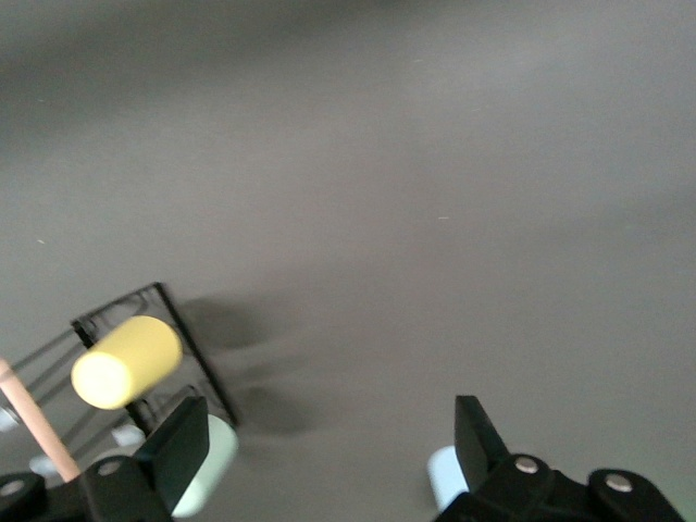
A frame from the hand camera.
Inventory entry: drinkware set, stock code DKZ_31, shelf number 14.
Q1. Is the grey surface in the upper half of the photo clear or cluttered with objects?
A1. The grey surface in the upper half of the photo is clear.

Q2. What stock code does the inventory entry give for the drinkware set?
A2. The stock code given for the drinkware set is DKZ_31.

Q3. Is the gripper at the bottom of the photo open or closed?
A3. It is open.

Q4. Who is nearer to the camera, the yellow cup near 125,361 or the blue cup near 442,479?
A4. the yellow cup

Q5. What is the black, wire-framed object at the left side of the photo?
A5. A wire rack

